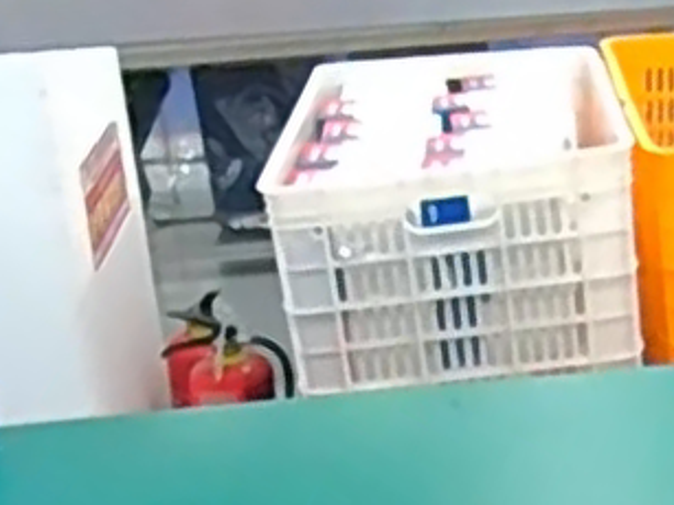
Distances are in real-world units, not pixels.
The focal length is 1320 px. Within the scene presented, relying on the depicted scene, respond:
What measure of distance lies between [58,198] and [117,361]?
30.0 cm

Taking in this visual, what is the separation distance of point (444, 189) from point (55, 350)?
573 millimetres

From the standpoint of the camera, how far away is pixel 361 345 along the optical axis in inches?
65.20

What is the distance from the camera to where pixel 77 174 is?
1768 millimetres

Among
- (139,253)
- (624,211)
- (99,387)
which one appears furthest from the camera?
(139,253)

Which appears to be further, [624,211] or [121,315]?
[121,315]

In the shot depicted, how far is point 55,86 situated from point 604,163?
680 millimetres

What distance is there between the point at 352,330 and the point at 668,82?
35.24 inches

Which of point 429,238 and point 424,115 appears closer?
point 429,238

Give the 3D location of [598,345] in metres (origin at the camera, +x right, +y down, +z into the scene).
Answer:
(0.332, 0.119, 1.656)

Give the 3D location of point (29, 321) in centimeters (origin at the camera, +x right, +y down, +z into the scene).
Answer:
(-39.5, 8.9, 174.8)

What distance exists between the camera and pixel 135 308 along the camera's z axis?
2005 mm

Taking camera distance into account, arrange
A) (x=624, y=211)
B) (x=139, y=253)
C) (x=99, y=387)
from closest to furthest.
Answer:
(x=624, y=211) → (x=99, y=387) → (x=139, y=253)

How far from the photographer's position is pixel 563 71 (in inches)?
80.09

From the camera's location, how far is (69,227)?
5.687 feet

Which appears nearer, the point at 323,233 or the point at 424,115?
the point at 323,233

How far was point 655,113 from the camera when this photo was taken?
7.468ft

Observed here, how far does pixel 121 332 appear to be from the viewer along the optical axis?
1949 millimetres

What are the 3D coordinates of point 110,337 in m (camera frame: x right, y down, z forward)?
(-0.319, 0.120, 1.913)

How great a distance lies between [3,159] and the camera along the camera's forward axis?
1.641 metres

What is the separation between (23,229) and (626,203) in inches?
29.76

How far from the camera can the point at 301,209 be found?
159.5 centimetres

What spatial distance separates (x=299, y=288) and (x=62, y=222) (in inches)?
13.02
